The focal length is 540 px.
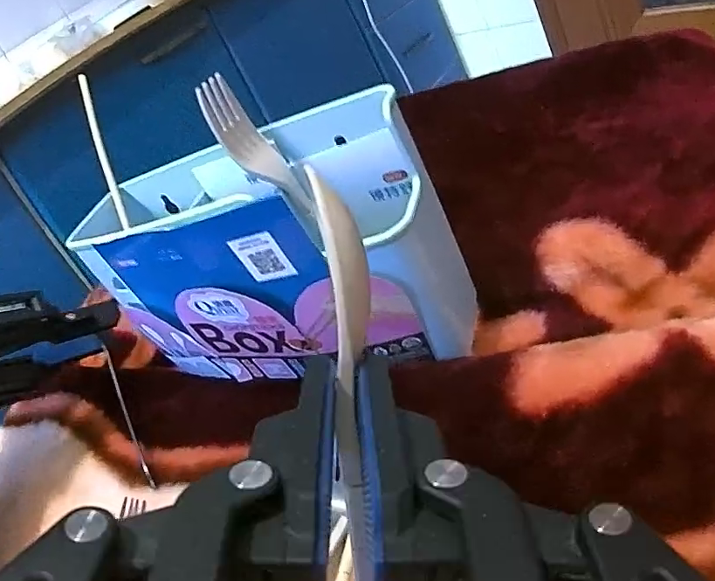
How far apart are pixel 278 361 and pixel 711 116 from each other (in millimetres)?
293

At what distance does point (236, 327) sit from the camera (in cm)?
24.4

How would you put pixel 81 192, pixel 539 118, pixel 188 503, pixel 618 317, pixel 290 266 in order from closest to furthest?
pixel 188 503, pixel 290 266, pixel 618 317, pixel 539 118, pixel 81 192

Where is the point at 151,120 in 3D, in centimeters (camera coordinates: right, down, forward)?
(-34.5, -27.9, 81.5)

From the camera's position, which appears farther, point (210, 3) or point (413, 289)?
point (210, 3)

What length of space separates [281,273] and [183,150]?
74.8 cm

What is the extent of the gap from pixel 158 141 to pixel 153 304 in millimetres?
670

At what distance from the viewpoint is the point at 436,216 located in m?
0.236

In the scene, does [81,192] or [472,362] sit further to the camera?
[81,192]

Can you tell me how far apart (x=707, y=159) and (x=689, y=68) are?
0.124 meters

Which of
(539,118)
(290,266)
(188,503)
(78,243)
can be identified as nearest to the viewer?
(188,503)

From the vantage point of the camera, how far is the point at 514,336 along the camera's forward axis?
252 millimetres

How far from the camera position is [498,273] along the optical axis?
0.278 metres

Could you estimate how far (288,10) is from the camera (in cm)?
100.1

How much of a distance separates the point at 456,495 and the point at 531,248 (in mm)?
216

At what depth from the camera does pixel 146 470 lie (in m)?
0.260

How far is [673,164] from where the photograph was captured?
25.7cm

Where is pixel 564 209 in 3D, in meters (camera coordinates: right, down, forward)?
(0.114, -0.042, 0.276)

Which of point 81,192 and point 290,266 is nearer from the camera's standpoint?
point 290,266

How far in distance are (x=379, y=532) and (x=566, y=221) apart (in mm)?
234

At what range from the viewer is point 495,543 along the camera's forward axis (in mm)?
65

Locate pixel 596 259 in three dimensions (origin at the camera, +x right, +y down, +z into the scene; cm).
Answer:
(12.0, -1.3, 24.9)

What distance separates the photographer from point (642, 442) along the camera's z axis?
164 millimetres
